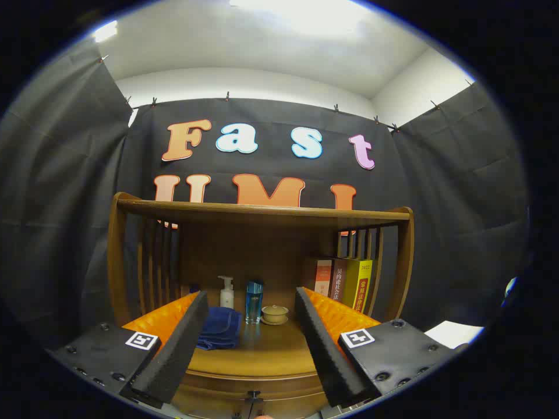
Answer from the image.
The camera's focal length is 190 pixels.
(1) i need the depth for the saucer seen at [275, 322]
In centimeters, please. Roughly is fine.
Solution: 50
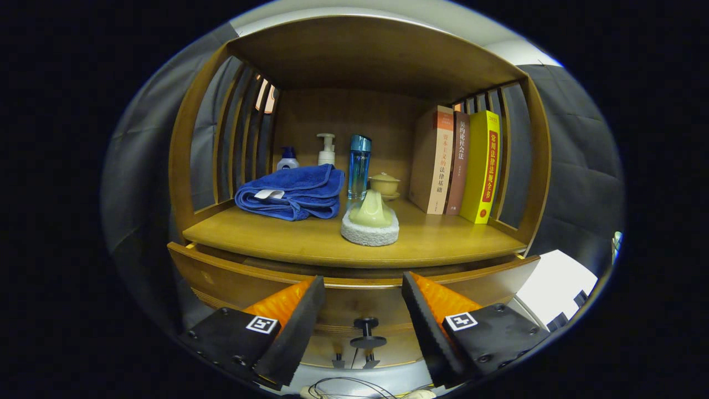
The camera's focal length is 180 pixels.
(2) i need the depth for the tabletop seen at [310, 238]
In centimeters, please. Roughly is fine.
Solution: 22
